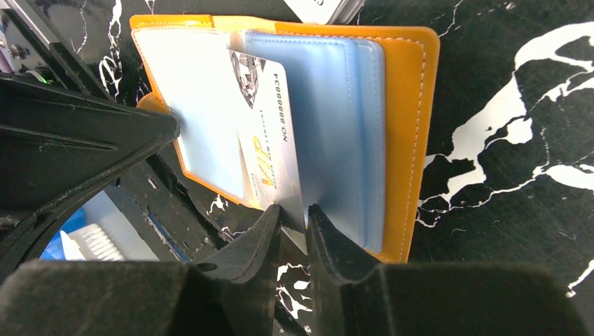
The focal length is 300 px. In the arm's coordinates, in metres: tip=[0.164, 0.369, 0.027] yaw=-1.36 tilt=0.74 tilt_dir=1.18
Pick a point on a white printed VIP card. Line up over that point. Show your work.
White printed VIP card: pixel (265, 125)
Spot straight below the gripper: (293, 209)
Error right in the picture ≈ -0.010 m
Error up in the picture ≈ 0.043 m
Picture right, in the arm's axes = (cos(yaw), sin(yaw)) = (cos(-1.36), sin(-1.36)) = (0.209, -0.978)
Picture up, in the arm's axes = (-sin(yaw), cos(yaw)) = (0.978, 0.209)
Move = error right * picture right + error up * picture up = -0.010 * (0.209, -0.978) + 0.043 * (0.978, 0.209) = (0.040, 0.019) m
Target = tip + move = (0.164, 0.369) + (0.040, 0.019) = (0.204, 0.388) m
Length of the move = sqrt(0.040^2 + 0.019^2) = 0.044 m
Lined up to begin with (within 0.02 m)? 0.044 >= 0.02, so no
